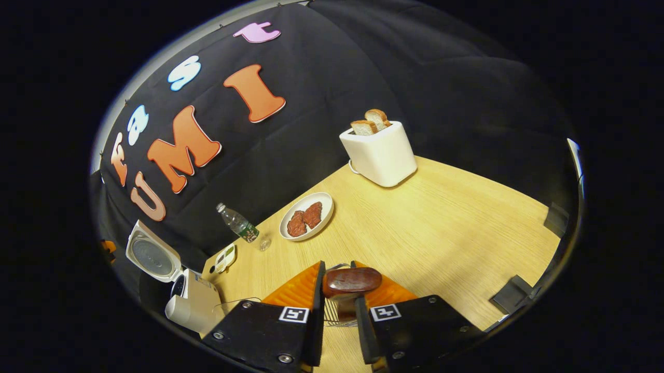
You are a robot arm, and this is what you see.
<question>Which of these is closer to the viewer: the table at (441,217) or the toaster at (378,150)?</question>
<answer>table</answer>
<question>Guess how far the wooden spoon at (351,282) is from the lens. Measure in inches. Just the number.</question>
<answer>3.3</answer>
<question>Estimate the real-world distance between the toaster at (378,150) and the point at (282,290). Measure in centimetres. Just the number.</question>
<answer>33.7</answer>
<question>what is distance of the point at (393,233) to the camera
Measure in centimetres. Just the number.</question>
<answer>29.6</answer>
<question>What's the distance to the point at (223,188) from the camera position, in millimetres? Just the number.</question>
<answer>603</answer>
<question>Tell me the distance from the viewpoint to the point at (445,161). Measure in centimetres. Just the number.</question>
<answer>66.1</answer>
